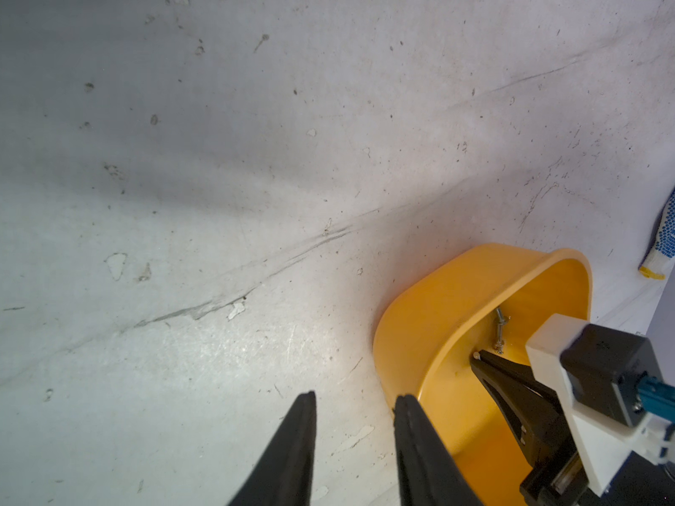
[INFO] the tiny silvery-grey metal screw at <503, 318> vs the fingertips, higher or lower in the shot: higher
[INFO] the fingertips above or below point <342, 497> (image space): above
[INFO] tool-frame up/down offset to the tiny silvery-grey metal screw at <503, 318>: down 8.8 cm
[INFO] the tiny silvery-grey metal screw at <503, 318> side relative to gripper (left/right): right
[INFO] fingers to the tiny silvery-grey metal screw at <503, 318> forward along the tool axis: 15.0 cm
